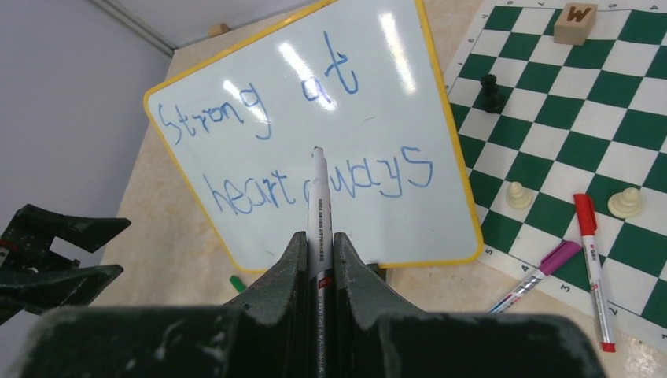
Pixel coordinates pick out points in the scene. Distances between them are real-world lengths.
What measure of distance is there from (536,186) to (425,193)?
0.130 m

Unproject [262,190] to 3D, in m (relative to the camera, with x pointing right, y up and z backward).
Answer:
(-0.086, 0.000, -0.411)

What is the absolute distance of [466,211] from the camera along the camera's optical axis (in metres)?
0.322

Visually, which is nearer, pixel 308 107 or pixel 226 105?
pixel 308 107

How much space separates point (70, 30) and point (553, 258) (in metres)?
1.010

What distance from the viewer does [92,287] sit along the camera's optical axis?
39.8 centimetres

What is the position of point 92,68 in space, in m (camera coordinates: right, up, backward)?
(-0.573, 0.292, -0.797)

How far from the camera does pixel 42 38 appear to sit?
2.353 ft

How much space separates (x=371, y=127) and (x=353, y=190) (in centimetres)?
7.3

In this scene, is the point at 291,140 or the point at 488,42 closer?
the point at 291,140

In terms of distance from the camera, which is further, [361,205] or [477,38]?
[477,38]

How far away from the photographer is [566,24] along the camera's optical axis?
14.44 inches

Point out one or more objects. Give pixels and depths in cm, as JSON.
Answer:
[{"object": "purple marker", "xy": [539, 276], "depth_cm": 32.5}, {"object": "whiteboard", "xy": [236, 130], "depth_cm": 38.2}, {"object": "wooden cube", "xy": [574, 22], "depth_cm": 36.3}, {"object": "green-and-white chessboard", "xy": [566, 102], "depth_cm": 36.9}, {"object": "red marker", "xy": [591, 260], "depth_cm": 30.8}, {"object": "white marker", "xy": [318, 197], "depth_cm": 14.7}]

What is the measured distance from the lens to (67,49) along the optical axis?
0.753 meters

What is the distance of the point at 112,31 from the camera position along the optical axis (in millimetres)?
832

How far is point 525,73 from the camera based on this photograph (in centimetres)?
40.3

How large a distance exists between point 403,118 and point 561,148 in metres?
0.187

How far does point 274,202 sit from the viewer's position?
411mm
